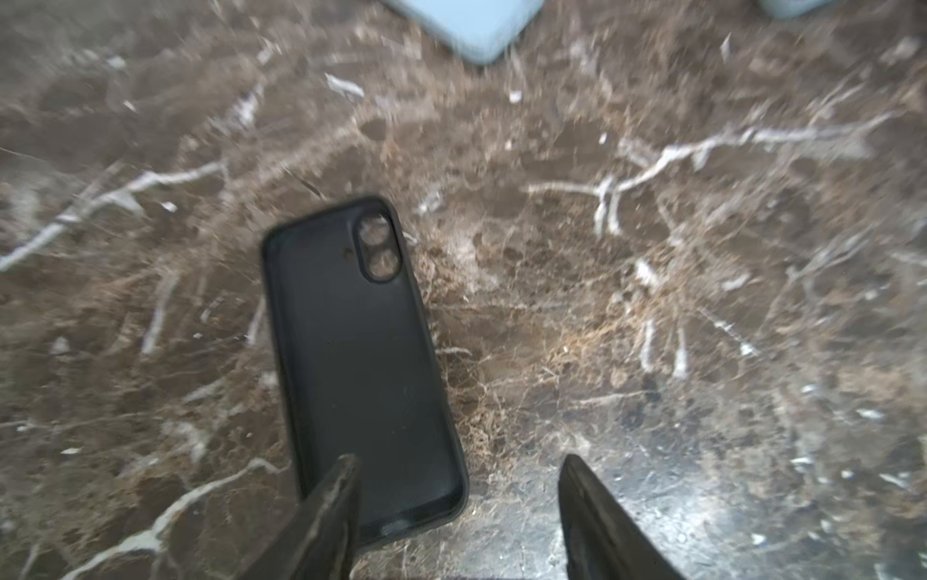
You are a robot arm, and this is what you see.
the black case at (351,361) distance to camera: 16.1 centimetres
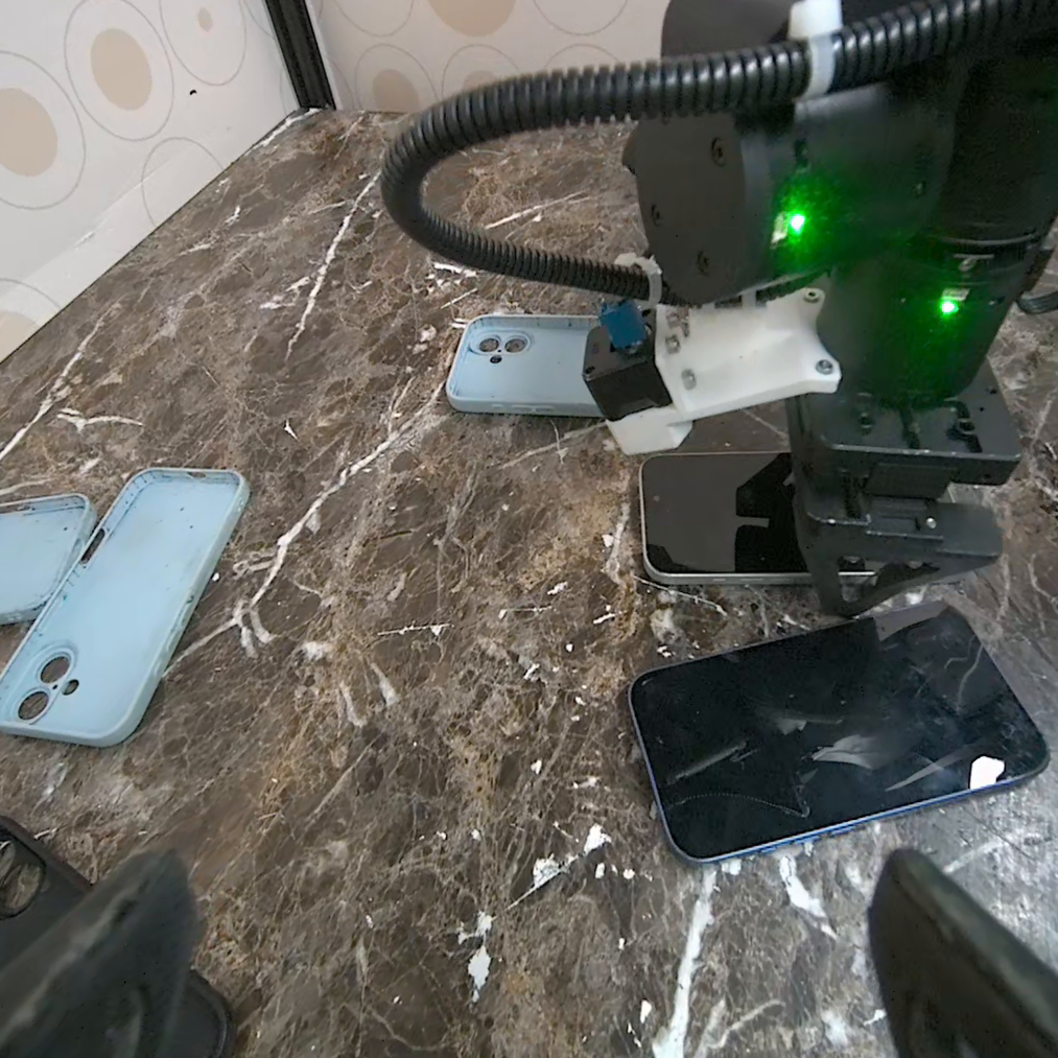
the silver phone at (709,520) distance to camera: 34.5 centimetres
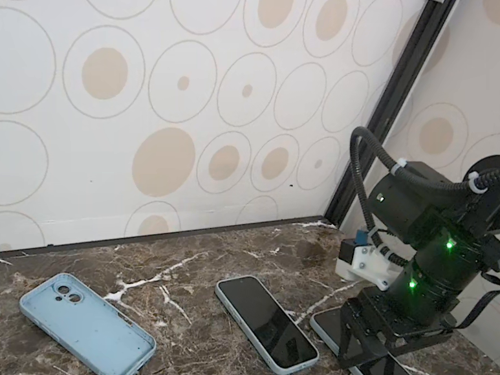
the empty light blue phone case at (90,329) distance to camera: 47.7 centimetres
